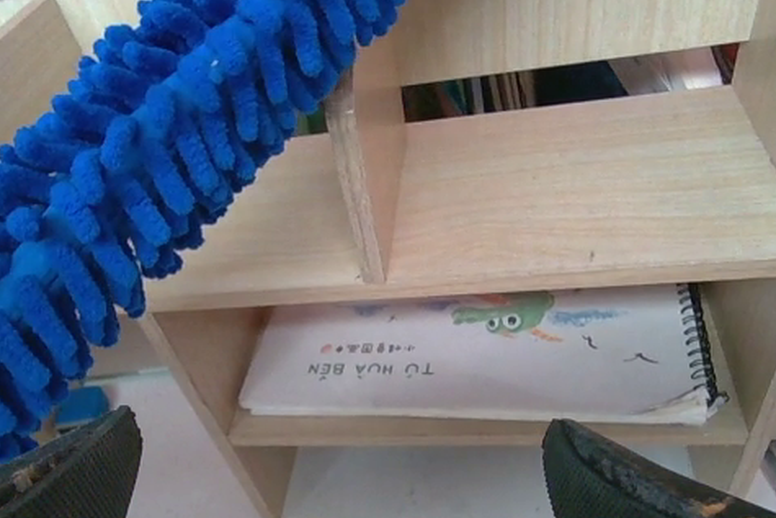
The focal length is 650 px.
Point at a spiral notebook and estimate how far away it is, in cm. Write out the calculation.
Position in the image: (587, 355)
Opposite edges: (259, 347), (708, 355)
Apparent size = sqrt((708 - 259)^2 + (355 - 347)^2) = 449 px
Physical size ≈ 28.2 cm
Distance from the camera = focal length * physical size / apparent size = 650 * 28.2 / 449 = 40.8 cm
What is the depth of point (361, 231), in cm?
28.5
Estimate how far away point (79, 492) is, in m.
0.116
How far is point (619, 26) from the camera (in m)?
0.330
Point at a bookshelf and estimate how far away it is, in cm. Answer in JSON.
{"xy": [732, 190], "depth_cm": 29.7}
